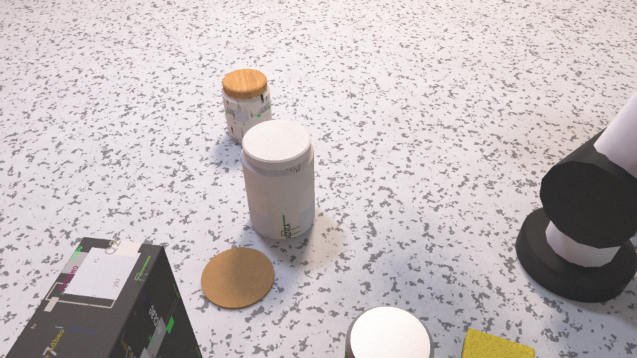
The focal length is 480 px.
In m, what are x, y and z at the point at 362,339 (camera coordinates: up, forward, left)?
(-0.135, 0.401, -0.037)

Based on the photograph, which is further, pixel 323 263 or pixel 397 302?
pixel 323 263

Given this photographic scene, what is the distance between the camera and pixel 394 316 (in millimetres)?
417

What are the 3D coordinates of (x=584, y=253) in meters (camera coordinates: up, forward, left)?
(-0.084, 0.535, -0.297)

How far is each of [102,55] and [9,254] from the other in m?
0.523

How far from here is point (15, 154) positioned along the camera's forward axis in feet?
2.481

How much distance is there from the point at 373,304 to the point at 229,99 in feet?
1.201

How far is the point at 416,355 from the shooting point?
391 mm

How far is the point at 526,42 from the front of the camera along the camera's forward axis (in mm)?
1021

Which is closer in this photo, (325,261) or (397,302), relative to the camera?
(397,302)

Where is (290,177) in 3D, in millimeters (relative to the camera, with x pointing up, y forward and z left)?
(2, 548, 32)

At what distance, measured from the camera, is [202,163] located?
0.738 m

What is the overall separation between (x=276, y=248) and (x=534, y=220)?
0.325 metres

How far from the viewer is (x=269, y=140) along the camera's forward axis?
55.9 centimetres

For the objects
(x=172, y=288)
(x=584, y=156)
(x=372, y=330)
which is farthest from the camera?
(x=584, y=156)

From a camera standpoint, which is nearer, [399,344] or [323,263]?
[399,344]

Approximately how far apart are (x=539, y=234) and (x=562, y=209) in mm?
82

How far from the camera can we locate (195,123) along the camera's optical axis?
81.3cm

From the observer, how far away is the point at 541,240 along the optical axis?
22.66 inches

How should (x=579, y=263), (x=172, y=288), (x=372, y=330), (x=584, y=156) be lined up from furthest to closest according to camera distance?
(x=579, y=263) > (x=584, y=156) > (x=372, y=330) > (x=172, y=288)

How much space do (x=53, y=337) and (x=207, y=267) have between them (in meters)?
0.292

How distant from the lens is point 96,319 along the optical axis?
12.02 inches

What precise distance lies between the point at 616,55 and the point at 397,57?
1.465 feet
